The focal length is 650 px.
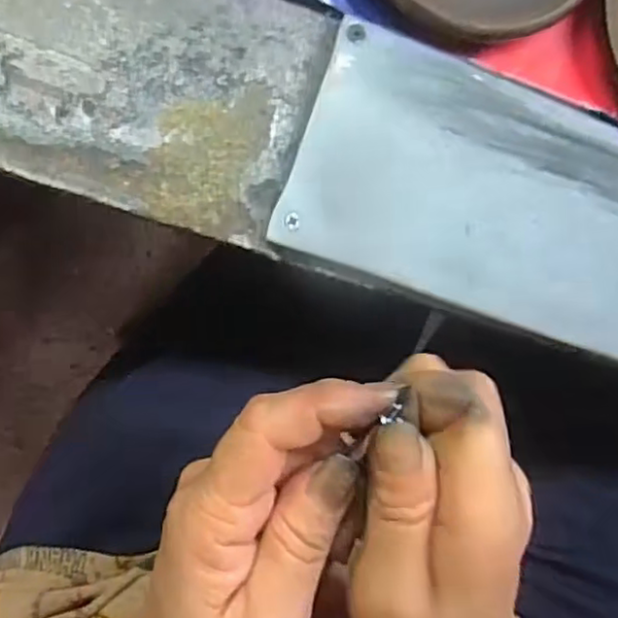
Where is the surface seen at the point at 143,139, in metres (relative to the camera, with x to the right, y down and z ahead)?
(-0.065, -0.067, 0.240)

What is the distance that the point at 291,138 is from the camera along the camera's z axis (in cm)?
25.6

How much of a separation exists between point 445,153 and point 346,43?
5.9cm

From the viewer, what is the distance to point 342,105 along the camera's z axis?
9.95 inches

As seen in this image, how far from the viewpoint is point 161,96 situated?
241 millimetres

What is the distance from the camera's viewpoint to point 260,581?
0.678 ft

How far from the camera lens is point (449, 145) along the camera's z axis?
0.873 ft

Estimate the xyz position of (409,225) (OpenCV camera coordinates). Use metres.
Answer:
(0.038, -0.035, 0.264)

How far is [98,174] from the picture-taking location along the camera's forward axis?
0.773 feet

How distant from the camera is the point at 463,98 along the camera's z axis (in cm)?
26.7

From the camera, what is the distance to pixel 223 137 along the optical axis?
249 millimetres

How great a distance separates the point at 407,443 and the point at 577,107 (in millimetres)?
172

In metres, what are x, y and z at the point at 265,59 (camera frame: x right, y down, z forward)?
(-0.019, -0.100, 0.252)

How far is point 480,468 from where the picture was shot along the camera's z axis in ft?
0.655
